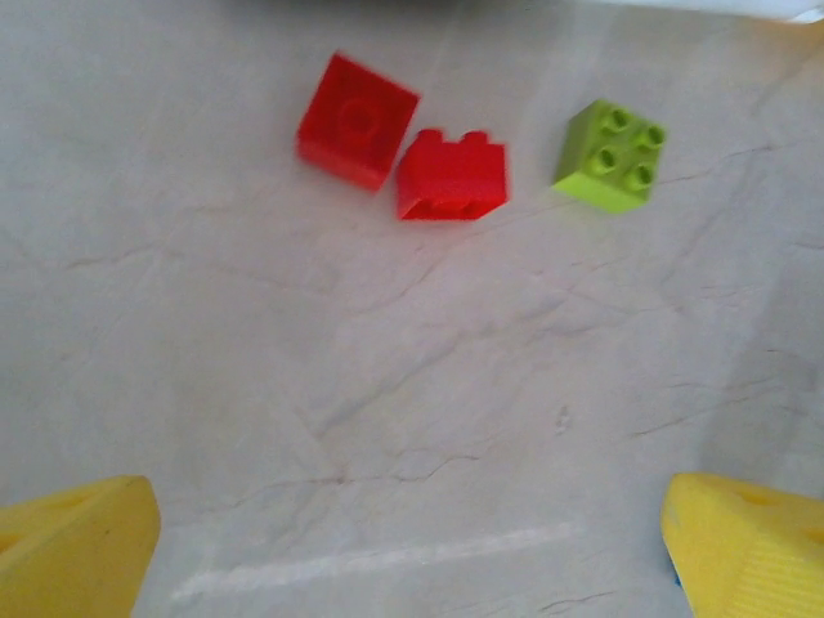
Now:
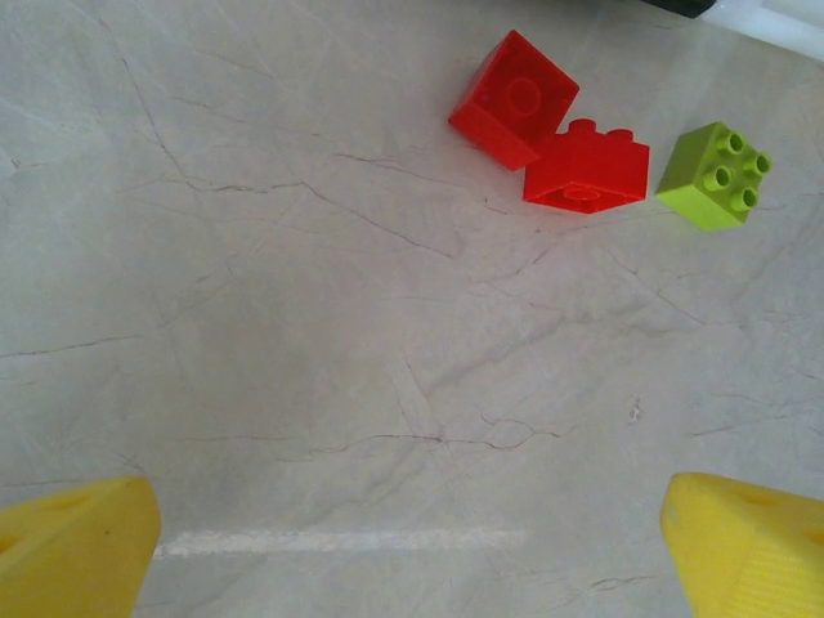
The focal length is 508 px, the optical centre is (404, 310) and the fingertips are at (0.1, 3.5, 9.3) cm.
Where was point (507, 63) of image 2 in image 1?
[335, 88]
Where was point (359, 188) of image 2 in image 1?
[215, 239]
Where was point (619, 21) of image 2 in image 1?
[481, 12]
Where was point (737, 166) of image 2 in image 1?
[628, 143]
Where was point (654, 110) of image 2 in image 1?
[537, 96]
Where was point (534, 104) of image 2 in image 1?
[372, 125]
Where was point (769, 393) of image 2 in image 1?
[723, 376]
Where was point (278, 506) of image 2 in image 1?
[176, 571]
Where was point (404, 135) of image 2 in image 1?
[256, 177]
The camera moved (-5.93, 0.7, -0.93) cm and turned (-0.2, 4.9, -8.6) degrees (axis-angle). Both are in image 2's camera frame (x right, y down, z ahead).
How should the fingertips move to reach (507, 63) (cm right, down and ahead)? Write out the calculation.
In image 1: (335, 88)
Lens distortion: small
With the camera's turn undone = (335, 88) rotated by (0.2, -4.9, 8.6) degrees = (325, 72)
Parallax in x = 325 - 507 = -182 px
Pixels from centre = 325 - 404 = -79 px
Depth = (focal length * move right - pixels from centre * move ahead) / parallax = (508 * (-5.93) - (-79) * (-0.93)) / (-182) = (-3012.44 - 73.47) / (-182) = -3085.91 / (-182) = 17.0 cm
Right of the camera = (x - centre x) * depth / focal length = (507 - 404) * 17.0 / 508 = 3.4 cm
Down from the camera = (y - centre y) * depth / focal length = (63 - 310) * 17.0 / 508 = -8.3 cm
From the fingertips = (right, down, depth) - fingertips = (3.4, -8.3, 17.0) - (0.1, 3.5, 9.3) = (3.3, -11.8, 7.7) cm
Between the fingers? no
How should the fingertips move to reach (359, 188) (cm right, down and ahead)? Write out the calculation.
In image 1: (215, 239)
Lens distortion: small
With the camera's turn undone = (215, 239) rotated by (0.2, -4.9, 8.6) degrees = (177, 203)
Parallax in x = 177 - 359 = -182 px
Pixels from centre = 177 - 404 = -227 px
Depth = (focal length * move right - pixels from centre * move ahead) / parallax = (508 * (-5.93) - (-227) * (-0.93)) / (-182) = (-3012.44 - 211.11) / (-182) = -3223.55 / (-182) = 17.7 cm
Right of the camera = (x - centre x) * depth / focal length = (359 - 404) * 17.7 / 508 = -1.6 cm
Down from the camera = (y - centre y) * depth / focal length = (188 - 310) * 17.7 / 508 = -4.3 cm
From the fingertips = (right, down, depth) - fingertips = (-1.6, -4.3, 17.7) - (0.1, 3.5, 9.3) = (-1.7, -7.8, 8.4) cm
Between the fingers? no
